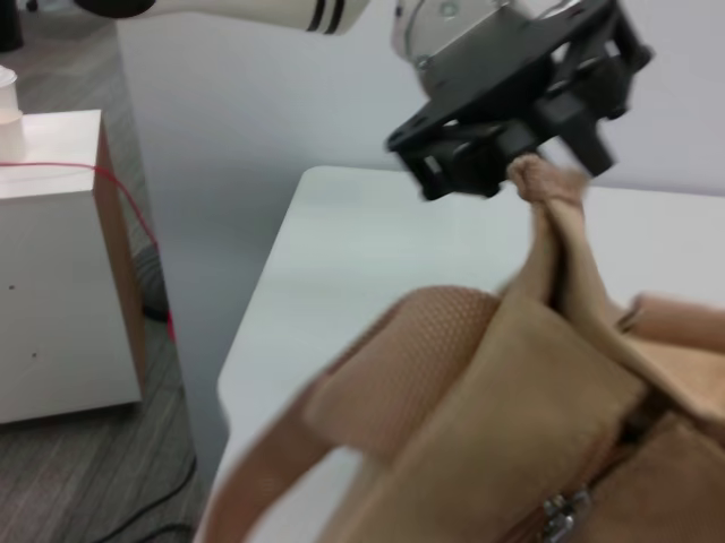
- distance from camera to the spot at pixel (64, 290)? [feet] Leave out the unit.
= 4.3
- Depth to the spot at pixel (301, 379), please. [feet] Leave out the unit.
= 1.8
- Between the spot at pixel (142, 491) and the white cabinet @ (51, 273), what's the distance? [feet] Leave out the unit.
= 1.5
- Seen from the camera, which is farther off, the white cabinet @ (51, 273) or the spot at pixel (48, 51)?
= spot at pixel (48, 51)
- Give the depth of the spot at pixel (142, 491) relative to the camera. [feet] Leave out the unit.
= 4.5
